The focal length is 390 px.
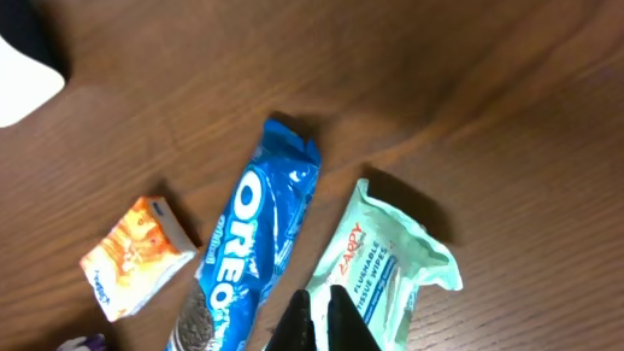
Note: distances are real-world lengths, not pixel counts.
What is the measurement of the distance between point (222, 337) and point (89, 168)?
17.8 centimetres

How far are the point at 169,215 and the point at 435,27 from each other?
0.709 feet

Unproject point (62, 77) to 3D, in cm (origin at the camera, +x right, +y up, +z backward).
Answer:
(-20.0, 7.8, -31.0)

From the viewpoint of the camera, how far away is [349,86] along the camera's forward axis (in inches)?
9.98

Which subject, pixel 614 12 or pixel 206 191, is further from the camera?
pixel 206 191

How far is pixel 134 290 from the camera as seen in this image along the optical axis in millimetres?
254

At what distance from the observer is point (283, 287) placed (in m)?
0.26

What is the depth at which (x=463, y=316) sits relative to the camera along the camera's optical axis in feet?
0.74

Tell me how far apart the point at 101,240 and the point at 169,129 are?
10.4 centimetres

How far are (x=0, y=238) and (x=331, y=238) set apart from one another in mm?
296

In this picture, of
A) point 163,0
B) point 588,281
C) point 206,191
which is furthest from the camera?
point 163,0

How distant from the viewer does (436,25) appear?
24.0 cm

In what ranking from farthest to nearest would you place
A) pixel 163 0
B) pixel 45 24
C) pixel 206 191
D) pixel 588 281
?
pixel 45 24, pixel 163 0, pixel 206 191, pixel 588 281

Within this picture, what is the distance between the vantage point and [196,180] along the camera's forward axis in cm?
28.2

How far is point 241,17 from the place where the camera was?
0.916 ft

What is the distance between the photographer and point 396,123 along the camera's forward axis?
0.24 metres

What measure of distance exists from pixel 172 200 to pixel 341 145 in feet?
0.43

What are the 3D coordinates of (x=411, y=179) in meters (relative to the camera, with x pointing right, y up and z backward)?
(0.061, -0.002, -0.239)

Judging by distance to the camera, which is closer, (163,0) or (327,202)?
(327,202)

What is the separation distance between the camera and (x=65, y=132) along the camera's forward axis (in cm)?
32.0

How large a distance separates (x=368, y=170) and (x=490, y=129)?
7.5 cm

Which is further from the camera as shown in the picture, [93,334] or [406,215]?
[93,334]

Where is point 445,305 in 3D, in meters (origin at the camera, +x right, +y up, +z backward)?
(0.078, -0.077, -0.229)
